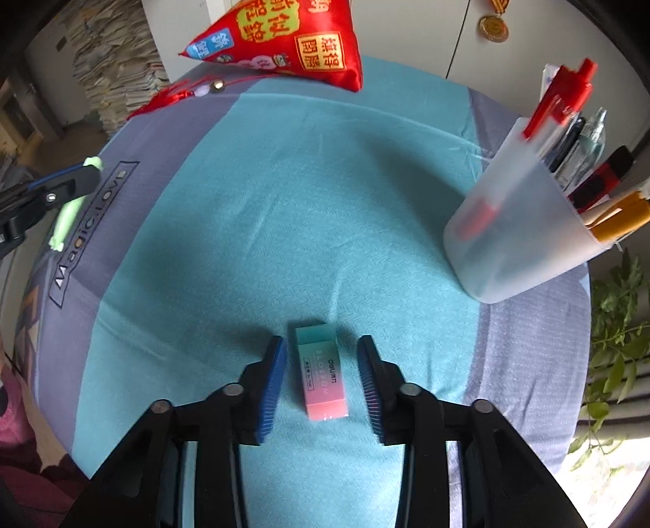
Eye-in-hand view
Query: A point one quarter of the way from the pen cup at [515, 233] toward the eraser at [323, 389] lies on which side of the pen cup at [515, 233], right or left?
Result: left
Query: Pushing the eraser at [323, 389] away from the pen cup at [515, 233]: right or left, camera view?
Result: left
